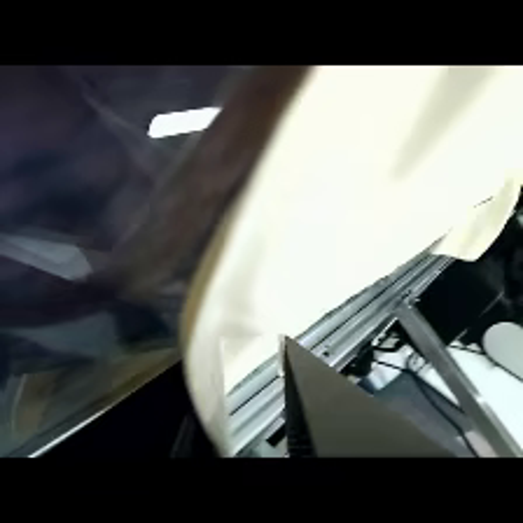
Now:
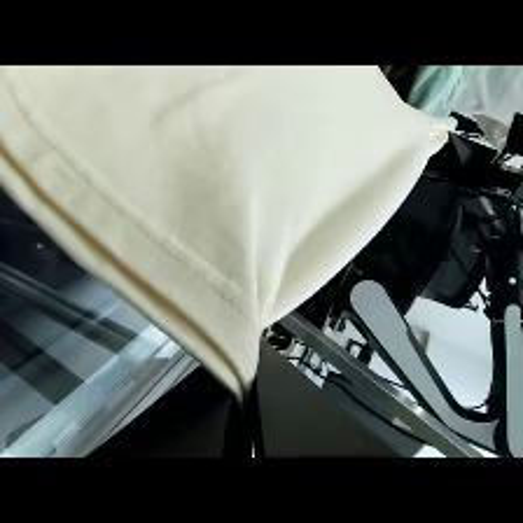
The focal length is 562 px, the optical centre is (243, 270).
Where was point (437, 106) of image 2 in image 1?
out of view
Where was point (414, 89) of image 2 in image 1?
out of view
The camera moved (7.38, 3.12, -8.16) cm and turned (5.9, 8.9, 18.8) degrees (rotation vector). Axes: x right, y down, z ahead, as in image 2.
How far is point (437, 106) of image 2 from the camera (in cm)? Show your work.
Same point in image 1: out of view, so can't triangulate
Estimated depth ~ 94.0 cm
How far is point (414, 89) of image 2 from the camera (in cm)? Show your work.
Same point in image 1: out of view, so can't triangulate
Estimated depth ~ 89.6 cm
